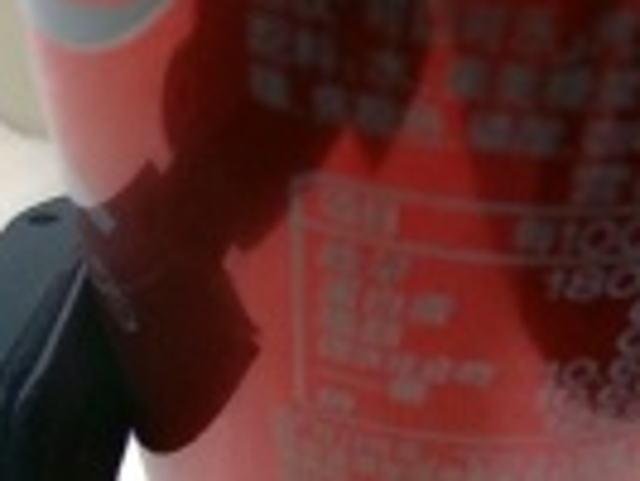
measured depth of pixel 26,430	7.3 cm
pixel 507,416/pixel 7,117 closer to camera	Pixel 507,416
pixel 502,459 z distance from camera	6.5 cm
pixel 12,98 vs pixel 194,435 farther	Pixel 12,98
